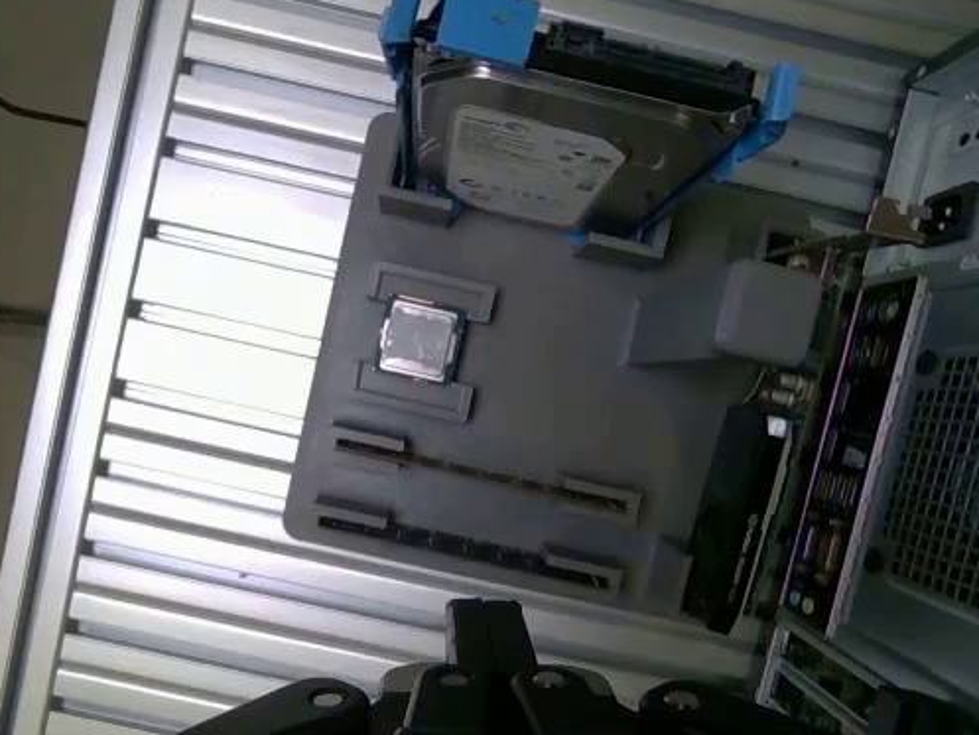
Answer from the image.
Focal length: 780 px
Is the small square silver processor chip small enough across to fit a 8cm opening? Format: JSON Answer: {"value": true}
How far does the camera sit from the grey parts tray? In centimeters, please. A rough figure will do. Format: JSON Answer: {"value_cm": 37}
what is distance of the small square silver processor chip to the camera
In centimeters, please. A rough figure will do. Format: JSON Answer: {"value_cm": 36}
